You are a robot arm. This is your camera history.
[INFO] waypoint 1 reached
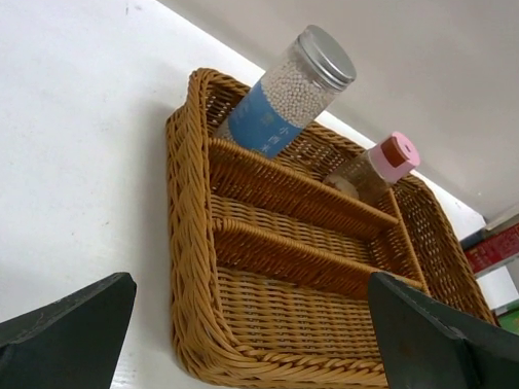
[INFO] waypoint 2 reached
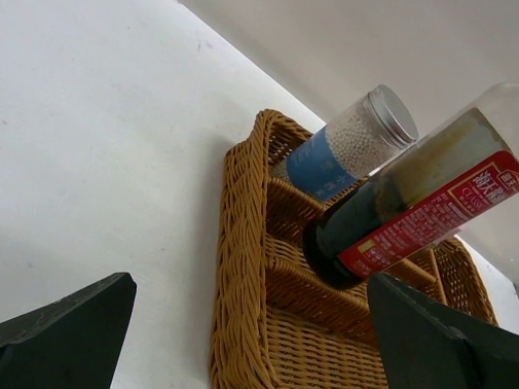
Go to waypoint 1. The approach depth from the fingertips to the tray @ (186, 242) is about 9.8 centimetres.
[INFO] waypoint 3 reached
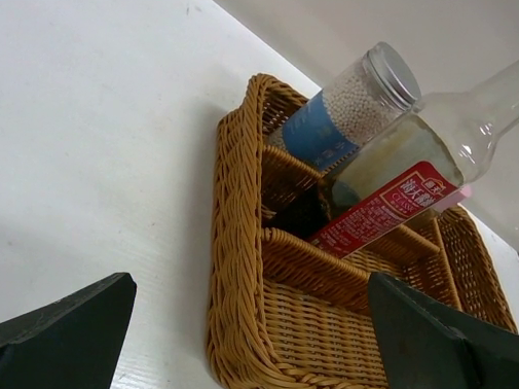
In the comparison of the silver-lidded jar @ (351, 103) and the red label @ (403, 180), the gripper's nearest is the red label.
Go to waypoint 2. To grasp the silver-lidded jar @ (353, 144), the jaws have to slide right.
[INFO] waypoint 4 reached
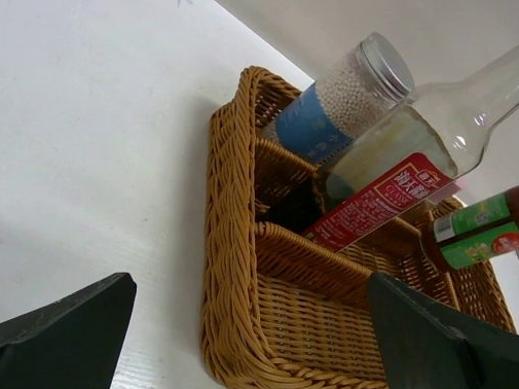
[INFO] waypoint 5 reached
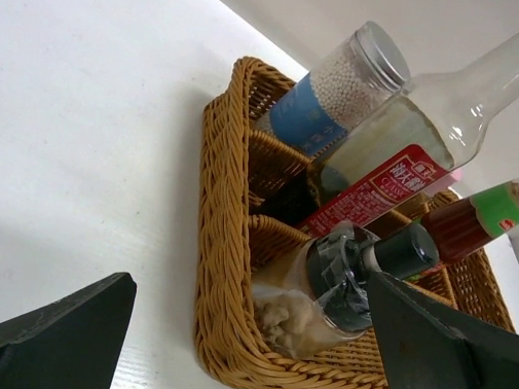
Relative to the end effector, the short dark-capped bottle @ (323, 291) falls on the right.
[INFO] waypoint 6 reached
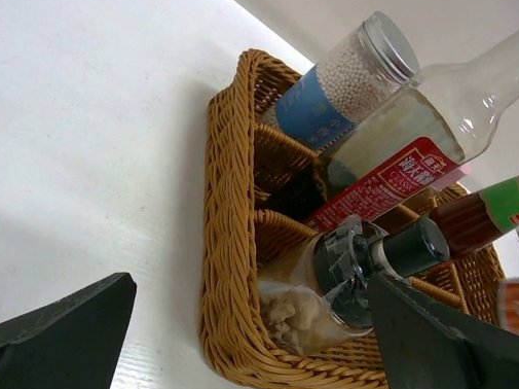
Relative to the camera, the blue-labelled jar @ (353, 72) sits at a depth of 29.9 centimetres.
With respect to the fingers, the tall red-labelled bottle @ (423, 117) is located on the right.
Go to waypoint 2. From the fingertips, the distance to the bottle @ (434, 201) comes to 17.2 centimetres.
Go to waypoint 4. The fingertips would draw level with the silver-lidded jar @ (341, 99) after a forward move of 20.3 centimetres.
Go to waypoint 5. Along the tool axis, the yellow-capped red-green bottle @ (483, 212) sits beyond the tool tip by 14.4 centimetres.
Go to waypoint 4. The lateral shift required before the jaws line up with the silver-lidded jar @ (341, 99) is 6.8 centimetres right.
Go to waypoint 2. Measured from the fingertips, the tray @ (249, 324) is 10.9 centimetres away.
